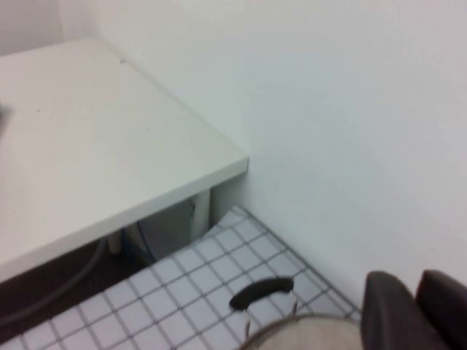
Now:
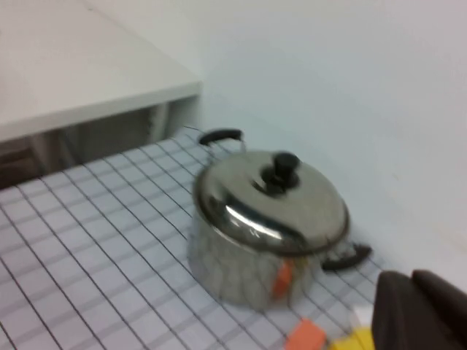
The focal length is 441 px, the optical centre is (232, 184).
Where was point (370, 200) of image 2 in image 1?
out of view
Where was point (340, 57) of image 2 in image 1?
[429, 162]
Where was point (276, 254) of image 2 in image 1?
out of view
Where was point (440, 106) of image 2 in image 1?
out of view
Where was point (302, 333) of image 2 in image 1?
out of view
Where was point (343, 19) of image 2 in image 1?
[433, 111]
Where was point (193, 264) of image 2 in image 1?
out of view
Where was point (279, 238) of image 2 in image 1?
out of view
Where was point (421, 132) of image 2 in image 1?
out of view
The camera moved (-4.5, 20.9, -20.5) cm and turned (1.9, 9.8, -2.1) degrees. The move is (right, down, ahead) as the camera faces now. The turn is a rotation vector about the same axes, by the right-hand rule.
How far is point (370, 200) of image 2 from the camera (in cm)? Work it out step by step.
Match in image 1: out of view, so can't triangulate
Depth: about 77.0 cm
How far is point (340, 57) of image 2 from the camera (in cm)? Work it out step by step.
Match in image 1: (429, 162)
Lens distortion: small
With the camera's turn undone = (429, 162) rotated by (-1.9, -9.8, 2.1) degrees = (344, 183)
Parallax in y = 183 - 57 = 126 px
Pixels from centre = 183 - 184 = -1 px
Depth = (focal length * move down - pixels from centre * move ahead) / parallax = (441 * 20.9 - (-1) * (-20.5)) / 126 = (9216.9 - 20.5) / 126 = 9196.4 / 126 = 73.0 cm
